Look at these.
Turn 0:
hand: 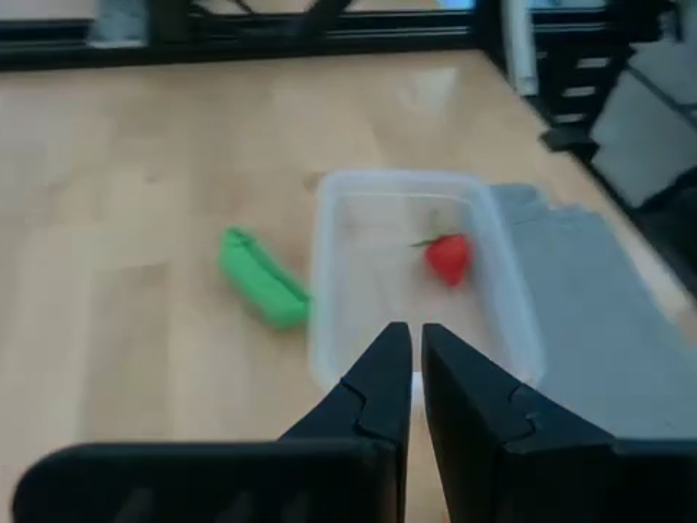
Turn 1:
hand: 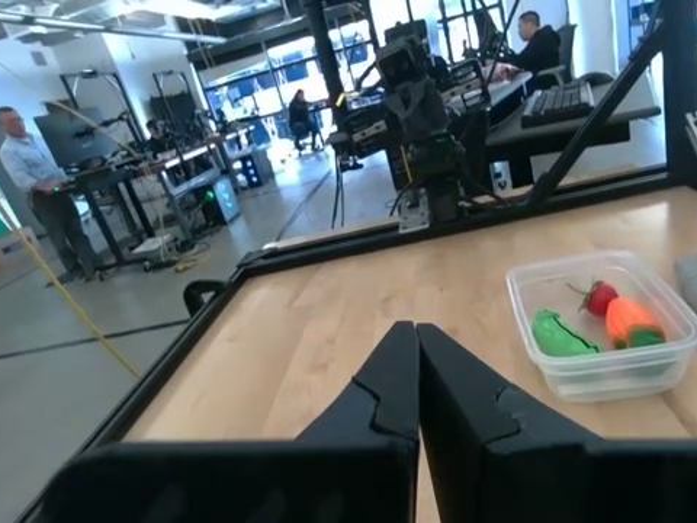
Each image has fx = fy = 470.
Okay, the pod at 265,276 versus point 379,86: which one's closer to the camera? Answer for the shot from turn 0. Should be the pod at 265,276.
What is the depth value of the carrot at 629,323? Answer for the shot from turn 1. It's 37.1 cm away.
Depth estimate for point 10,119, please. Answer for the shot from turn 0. Somewhere near 44.0 cm.
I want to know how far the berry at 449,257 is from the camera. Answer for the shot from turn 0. 32.1 cm.
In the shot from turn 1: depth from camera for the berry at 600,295 The camera is 43.5 cm from the berry at 600,295.
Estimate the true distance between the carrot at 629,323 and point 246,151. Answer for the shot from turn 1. approx 514.4 cm
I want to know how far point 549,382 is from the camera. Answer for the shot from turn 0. Looks like 27.4 cm.
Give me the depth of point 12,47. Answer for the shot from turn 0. That's 49.3 cm.
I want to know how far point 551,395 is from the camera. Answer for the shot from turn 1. It's about 36.4 cm away.
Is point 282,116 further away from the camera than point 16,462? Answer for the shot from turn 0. yes
